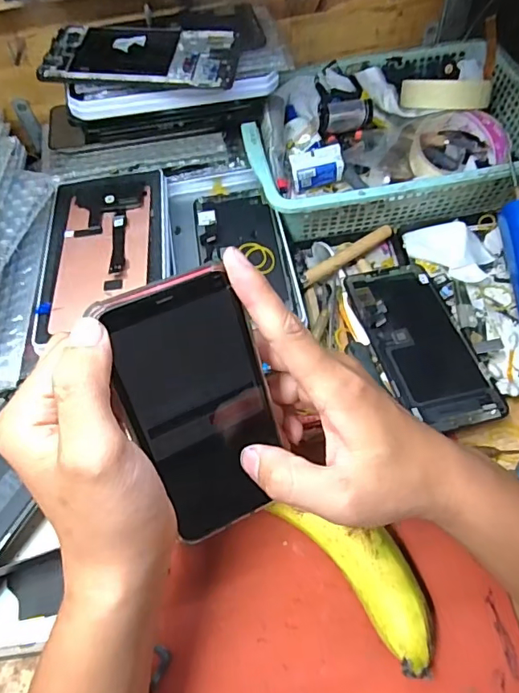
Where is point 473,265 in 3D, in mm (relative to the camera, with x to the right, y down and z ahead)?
(186, -70, 438)

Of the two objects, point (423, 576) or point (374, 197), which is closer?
point (423, 576)

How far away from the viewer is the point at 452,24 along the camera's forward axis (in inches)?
19.49

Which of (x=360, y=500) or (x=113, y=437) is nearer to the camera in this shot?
(x=113, y=437)

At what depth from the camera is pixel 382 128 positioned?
0.498 m

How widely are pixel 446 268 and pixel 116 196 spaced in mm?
295

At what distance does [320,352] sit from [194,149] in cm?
29.9

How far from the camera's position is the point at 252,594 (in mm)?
326

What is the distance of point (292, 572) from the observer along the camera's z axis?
1.090 feet

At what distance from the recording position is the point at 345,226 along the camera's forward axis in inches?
18.02

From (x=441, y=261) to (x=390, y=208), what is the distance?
0.212ft

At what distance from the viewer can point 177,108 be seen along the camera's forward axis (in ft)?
1.394

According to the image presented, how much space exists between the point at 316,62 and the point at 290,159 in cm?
12.2

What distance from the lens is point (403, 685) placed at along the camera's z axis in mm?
294

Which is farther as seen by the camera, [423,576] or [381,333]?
[381,333]

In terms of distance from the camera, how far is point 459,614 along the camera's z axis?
1.021ft

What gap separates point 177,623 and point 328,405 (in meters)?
0.180

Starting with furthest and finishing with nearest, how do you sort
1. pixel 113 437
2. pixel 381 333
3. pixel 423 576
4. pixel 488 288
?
pixel 488 288
pixel 381 333
pixel 423 576
pixel 113 437

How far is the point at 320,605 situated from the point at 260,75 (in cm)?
40.1

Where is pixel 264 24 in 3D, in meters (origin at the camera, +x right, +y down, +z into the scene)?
(0.004, -0.271, 0.424)

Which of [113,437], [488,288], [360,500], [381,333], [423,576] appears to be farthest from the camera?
[488,288]

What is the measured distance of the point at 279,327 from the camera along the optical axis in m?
0.246

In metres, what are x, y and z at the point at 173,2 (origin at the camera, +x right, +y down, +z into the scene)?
(-0.072, -0.290, 0.425)
